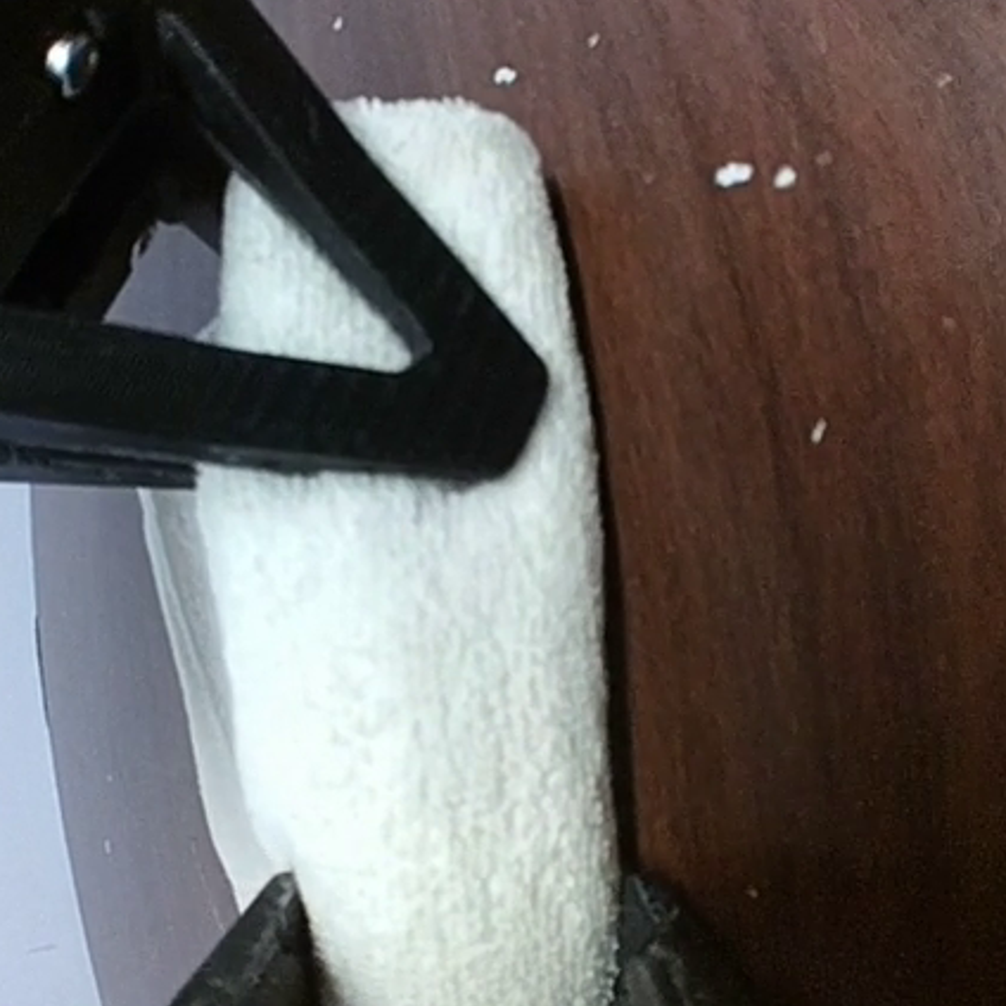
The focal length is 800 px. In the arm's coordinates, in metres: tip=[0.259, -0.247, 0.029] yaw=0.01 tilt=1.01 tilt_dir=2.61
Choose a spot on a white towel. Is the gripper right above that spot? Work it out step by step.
White towel: at (399, 696)
Going straight down, the gripper lands at: (467, 914)
Offset right in the picture ≈ 0.005 m, ignoring height (the point only appears left of the landing spot because of the viewpoint)
Offset up in the picture ≈ 0.033 m
Picture right, in the arm's axes = (cos(yaw), sin(yaw)) = (cos(0.01), sin(0.01)) = (1.000, 0.010)
Picture up, in the arm's axes = (-sin(yaw), cos(yaw)) = (-0.010, 1.000)
Move = offset right × picture right + offset up × picture up = 0.005 × (1.000, 0.010) + 0.033 × (-0.010, 1.000) = (0.005, 0.033) m
New position = tip + move = (0.259, -0.247) + (0.005, 0.033) = (0.264, -0.214) m
Length of the move = √(0.005² + 0.033²) = 0.033 m
Lined up (within 0.02 m)? 0.033 ≥ 0.02, so no
